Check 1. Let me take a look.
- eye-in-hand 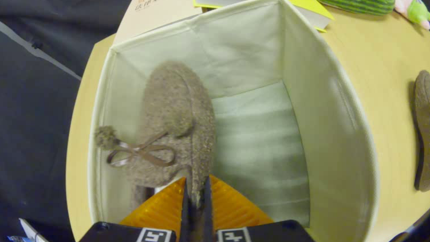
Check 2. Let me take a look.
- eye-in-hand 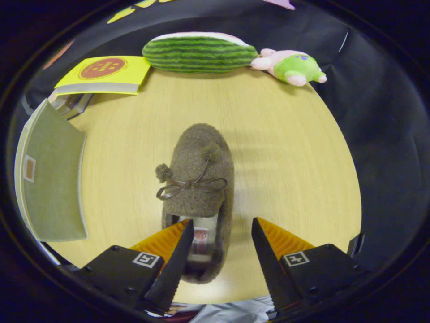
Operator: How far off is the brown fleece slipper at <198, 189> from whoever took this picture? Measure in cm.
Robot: It's roughly 13.6 cm from the lens.
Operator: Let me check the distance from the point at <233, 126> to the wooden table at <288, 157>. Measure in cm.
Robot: That's roughly 12.2 cm.
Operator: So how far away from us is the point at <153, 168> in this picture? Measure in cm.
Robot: Looks like 22.0 cm.
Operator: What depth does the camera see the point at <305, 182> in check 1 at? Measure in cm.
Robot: Maybe 20.5 cm.
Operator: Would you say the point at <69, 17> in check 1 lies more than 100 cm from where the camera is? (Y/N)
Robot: N
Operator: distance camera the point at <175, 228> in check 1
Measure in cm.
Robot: About 7.8 cm from the camera.
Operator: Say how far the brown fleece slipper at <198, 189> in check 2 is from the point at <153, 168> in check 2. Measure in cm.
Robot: Looks like 11.9 cm.
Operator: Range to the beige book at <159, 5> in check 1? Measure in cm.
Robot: I'd estimate 25.4 cm.
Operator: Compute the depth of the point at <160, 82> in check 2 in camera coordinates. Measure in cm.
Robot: It's 31.0 cm away.
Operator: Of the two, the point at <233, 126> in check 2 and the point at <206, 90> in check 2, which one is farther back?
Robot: Probably the point at <206, 90> in check 2.
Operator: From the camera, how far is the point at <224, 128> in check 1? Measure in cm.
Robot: I'd say 26.3 cm.
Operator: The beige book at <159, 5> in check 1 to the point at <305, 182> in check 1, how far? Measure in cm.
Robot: 39.3 cm
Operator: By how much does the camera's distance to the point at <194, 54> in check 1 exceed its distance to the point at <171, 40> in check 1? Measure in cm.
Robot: It's 2.5 cm farther away.
